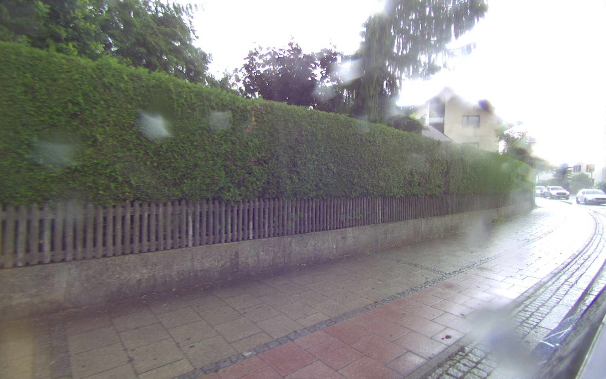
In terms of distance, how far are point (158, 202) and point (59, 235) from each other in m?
0.99

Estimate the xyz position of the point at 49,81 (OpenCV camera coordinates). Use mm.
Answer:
(-2425, -971, 3042)

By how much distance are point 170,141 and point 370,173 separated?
3.88 metres

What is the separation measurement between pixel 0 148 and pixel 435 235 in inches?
327

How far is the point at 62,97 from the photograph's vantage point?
10.2ft

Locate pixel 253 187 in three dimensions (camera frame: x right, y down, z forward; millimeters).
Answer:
(-661, 24, 4537)

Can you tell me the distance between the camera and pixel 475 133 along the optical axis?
3465cm

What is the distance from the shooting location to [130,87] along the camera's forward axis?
3497 mm

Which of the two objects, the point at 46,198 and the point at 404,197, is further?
the point at 404,197

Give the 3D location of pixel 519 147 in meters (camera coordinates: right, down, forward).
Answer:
(14.38, -2.38, 20.39)

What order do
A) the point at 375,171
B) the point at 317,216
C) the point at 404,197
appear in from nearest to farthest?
the point at 317,216
the point at 375,171
the point at 404,197

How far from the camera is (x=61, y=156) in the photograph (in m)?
3.12

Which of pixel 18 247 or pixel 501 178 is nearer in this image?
pixel 18 247

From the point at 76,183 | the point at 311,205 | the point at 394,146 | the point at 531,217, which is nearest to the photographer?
the point at 76,183

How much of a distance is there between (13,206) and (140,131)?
1318 millimetres

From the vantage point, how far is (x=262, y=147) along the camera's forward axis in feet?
15.1

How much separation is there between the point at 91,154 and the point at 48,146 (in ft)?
1.18

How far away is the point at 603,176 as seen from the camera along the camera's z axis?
56117 mm

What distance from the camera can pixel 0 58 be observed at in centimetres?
283

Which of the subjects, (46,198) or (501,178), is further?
(501,178)

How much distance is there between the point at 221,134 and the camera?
417cm

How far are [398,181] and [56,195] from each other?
6.02m

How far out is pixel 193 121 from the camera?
12.9ft
